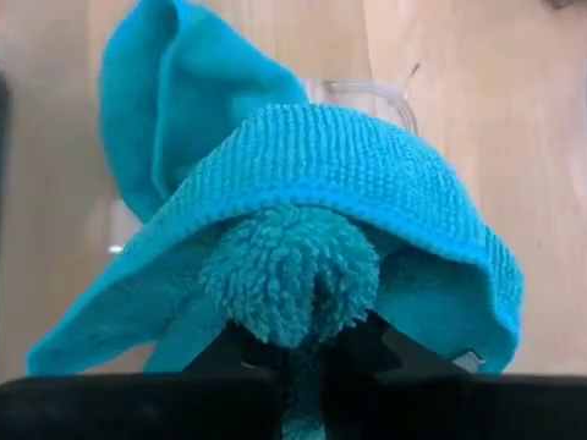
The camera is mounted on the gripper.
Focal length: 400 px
Compute the depth of the spot at (311, 95) in camera coordinates. Roughly is fine. Reply in plain English.

Relative to the camera, the spot at (311, 95) sits at a depth of 196 millimeters.

Tell me the distance from the viewpoint to the cloth at (291, 269). Roughly is fine. Reply in plain English.

From where the picture was taken, the cloth at (291, 269) is about 66 millimeters away.

What's the length of the vector from the cloth at (291, 269) to the spot at (97, 188)? Roughly is fine. Reply in plain English.

The Euclidean distance from the cloth at (291, 269) to the spot at (97, 188) measures 145 millimeters.

What's the distance between the spot at (78, 37) and the spot at (384, 159)? Roughly is fine. Reply in plain English.

The Euclidean distance from the spot at (78, 37) to the spot at (384, 159) measures 184 millimeters.

